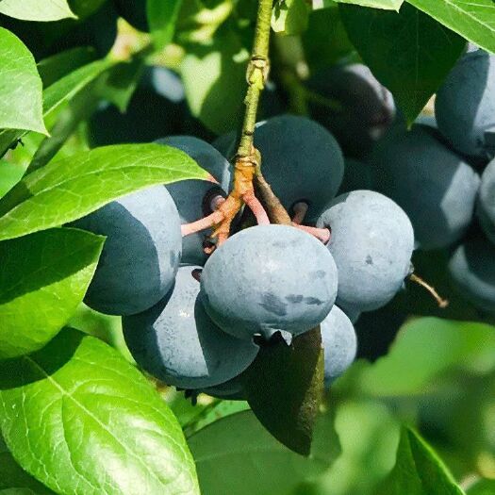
How wide is the green leaf underside at pixel (288,388) from the gripper's point of view?

1.3 cm

Looking at the blueberry at pixel (269,282), how wide is it?

1.5 cm

